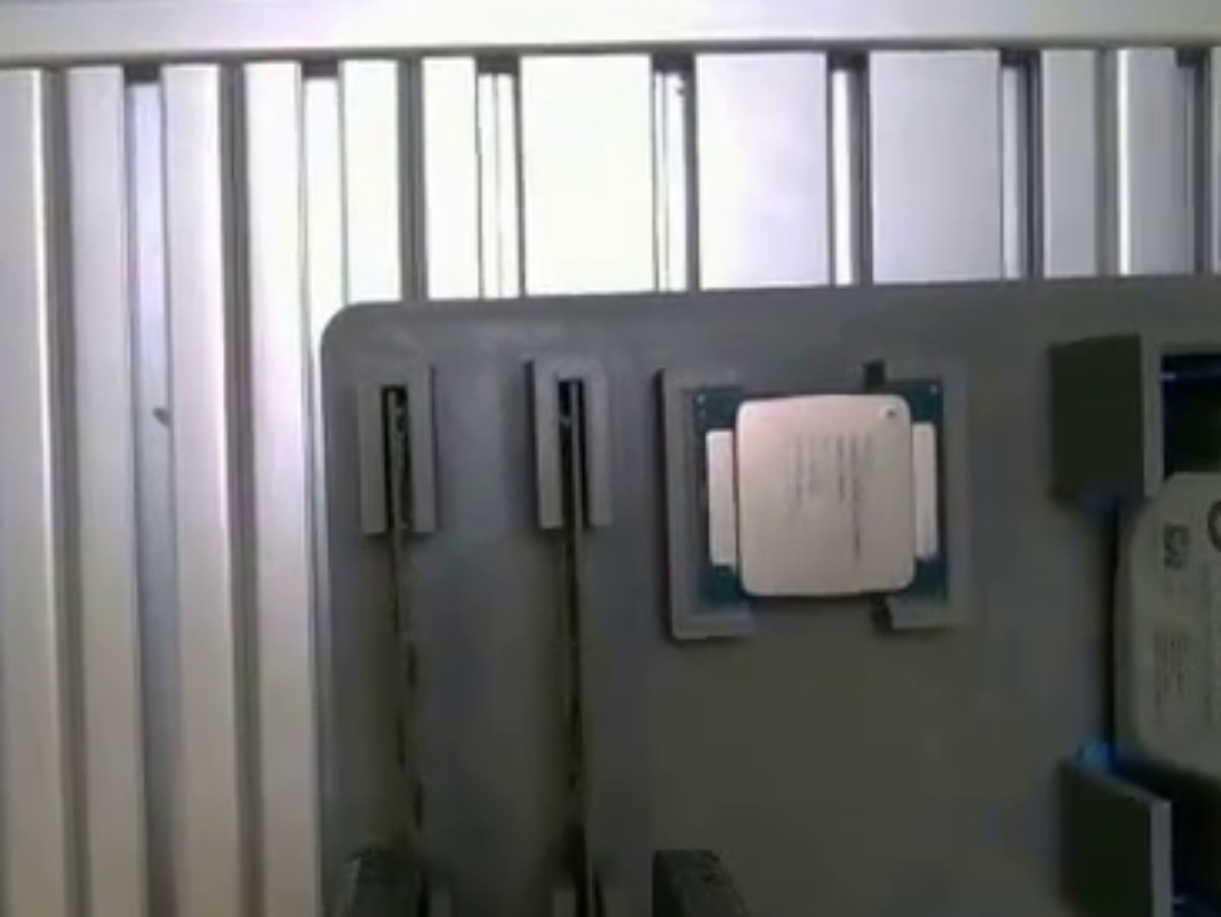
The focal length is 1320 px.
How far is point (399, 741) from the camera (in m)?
0.29
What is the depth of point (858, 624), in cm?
29.3
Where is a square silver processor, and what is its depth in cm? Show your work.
Location: (827, 507)
Edges: (829, 396), (829, 594)
Apparent size = 594 - 396 = 198 px
Real size ~ 4.2 cm
Depth = focal length * real size / apparent size = 1320 * 4.2 / 198 = 28.0 cm
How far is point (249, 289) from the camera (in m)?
0.30
